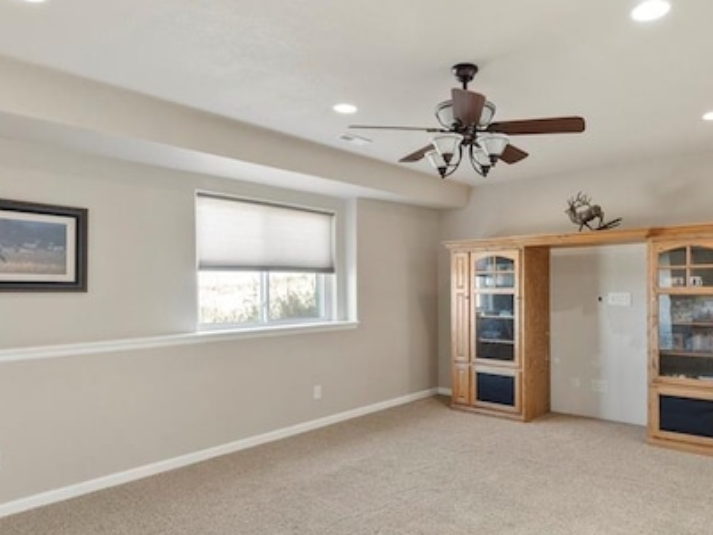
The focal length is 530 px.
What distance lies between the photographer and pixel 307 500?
3.53 m

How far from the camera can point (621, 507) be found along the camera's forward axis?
307 cm

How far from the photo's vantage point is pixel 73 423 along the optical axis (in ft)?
13.0

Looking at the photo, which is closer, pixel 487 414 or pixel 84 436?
pixel 84 436

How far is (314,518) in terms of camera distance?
3.26m

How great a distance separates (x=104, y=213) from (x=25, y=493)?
1926 millimetres

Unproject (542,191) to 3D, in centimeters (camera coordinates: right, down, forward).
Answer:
(210, -85, 566)

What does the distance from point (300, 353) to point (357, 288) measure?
0.99 metres

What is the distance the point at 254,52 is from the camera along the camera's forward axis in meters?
2.90

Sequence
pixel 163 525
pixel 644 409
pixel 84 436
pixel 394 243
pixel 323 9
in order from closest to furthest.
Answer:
pixel 323 9, pixel 163 525, pixel 84 436, pixel 644 409, pixel 394 243

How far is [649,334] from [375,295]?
2.93m

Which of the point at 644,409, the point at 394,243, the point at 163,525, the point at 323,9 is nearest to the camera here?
the point at 323,9

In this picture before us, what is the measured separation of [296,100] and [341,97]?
0.30 meters

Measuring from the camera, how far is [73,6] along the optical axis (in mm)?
2530

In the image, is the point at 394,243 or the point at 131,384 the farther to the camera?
the point at 394,243

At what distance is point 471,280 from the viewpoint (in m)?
5.73

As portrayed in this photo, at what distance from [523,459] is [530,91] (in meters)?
2.80

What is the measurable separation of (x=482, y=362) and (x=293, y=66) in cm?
376

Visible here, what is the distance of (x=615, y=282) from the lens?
504 cm

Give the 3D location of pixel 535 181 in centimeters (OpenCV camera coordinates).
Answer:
(204, -98, 573)

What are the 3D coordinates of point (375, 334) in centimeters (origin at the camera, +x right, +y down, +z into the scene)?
(24, 76, 599)

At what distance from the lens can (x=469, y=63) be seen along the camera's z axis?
2.86 m

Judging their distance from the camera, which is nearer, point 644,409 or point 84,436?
point 84,436
